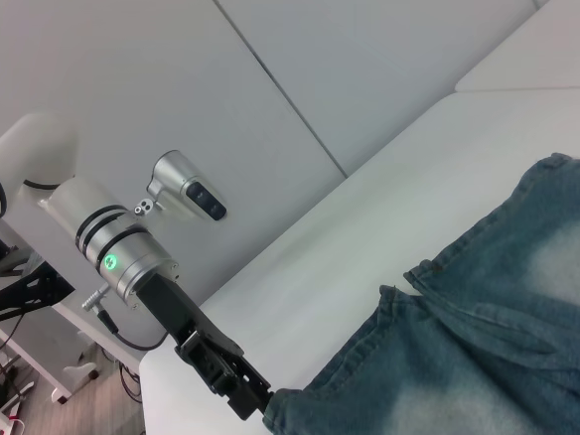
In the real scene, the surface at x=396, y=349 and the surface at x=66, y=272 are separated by 54 cm, point to point.
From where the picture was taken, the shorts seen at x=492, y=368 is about 40 cm away.
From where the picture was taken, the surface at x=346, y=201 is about 81 cm away.
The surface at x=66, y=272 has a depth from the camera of 84 cm.
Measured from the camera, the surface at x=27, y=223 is 79 cm away.
